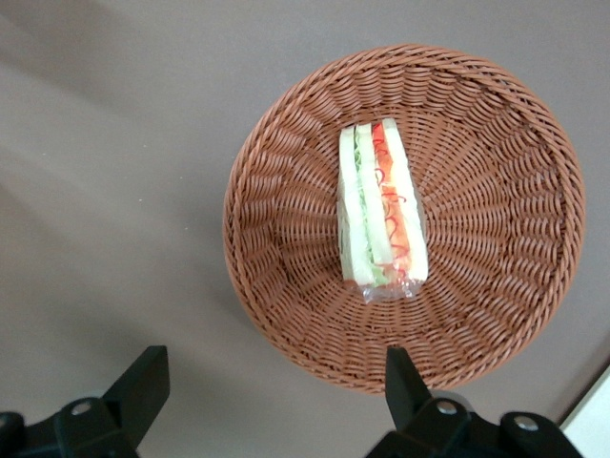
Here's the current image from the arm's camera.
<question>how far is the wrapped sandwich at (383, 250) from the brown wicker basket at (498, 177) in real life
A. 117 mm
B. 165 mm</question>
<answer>B</answer>
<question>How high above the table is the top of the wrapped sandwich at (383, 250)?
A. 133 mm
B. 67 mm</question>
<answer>A</answer>
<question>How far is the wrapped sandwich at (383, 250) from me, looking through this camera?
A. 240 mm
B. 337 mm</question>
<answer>A</answer>
